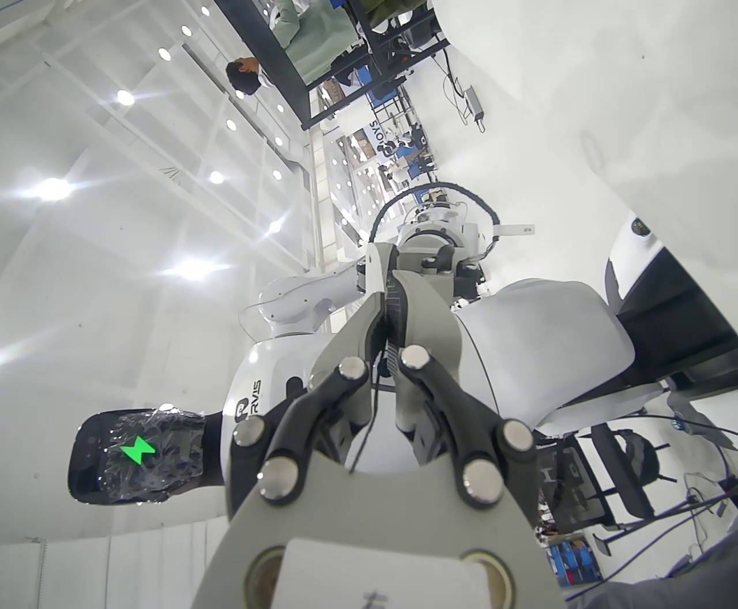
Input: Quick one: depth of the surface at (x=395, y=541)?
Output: I'd say 5.2 centimeters.
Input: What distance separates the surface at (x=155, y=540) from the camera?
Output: 286.3 centimeters from the camera.
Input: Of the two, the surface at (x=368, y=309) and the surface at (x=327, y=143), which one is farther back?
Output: The farther one is the surface at (x=327, y=143).
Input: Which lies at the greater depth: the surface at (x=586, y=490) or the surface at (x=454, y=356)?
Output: The surface at (x=586, y=490) is the more distant one.
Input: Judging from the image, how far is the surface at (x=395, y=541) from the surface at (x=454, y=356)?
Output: That's roughly 6.0 centimeters.
